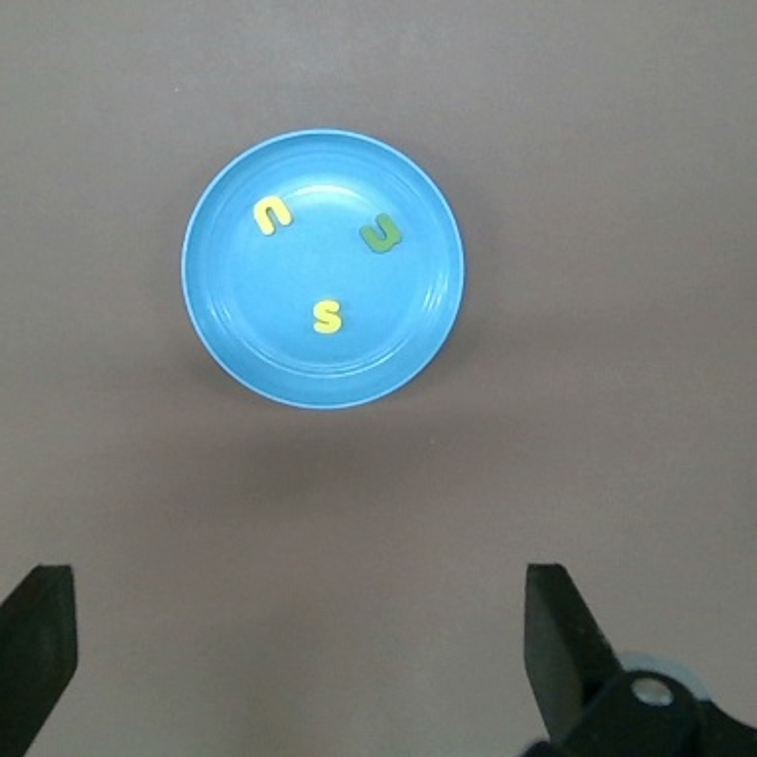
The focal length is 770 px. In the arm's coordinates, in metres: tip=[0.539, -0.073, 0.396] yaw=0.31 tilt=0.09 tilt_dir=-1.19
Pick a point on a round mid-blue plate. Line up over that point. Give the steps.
Round mid-blue plate: at (320, 245)
Spot straight below the gripper: (333, 280)
Offset right in the picture ≈ -0.009 m
Offset up in the picture ≈ 0.025 m
Picture right, in the arm's axes = (cos(yaw), sin(yaw)) = (cos(0.31), sin(0.31)) = (0.952, 0.305)
Picture up, in the arm's axes = (-sin(yaw), cos(yaw)) = (-0.305, 0.952)
Move = offset right * picture right + offset up * picture up = -0.009 * (0.952, 0.305) + 0.025 * (-0.305, 0.952) = (-0.016, 0.021) m
Goal = tip + move = (0.539, -0.073) + (-0.016, 0.021) = (0.523, -0.052) m
Length of the move = sqrt((-0.016)^2 + 0.021^2) = 0.026 m
Already lined up (within 0.02 m)? 0.026 >= 0.02, so no
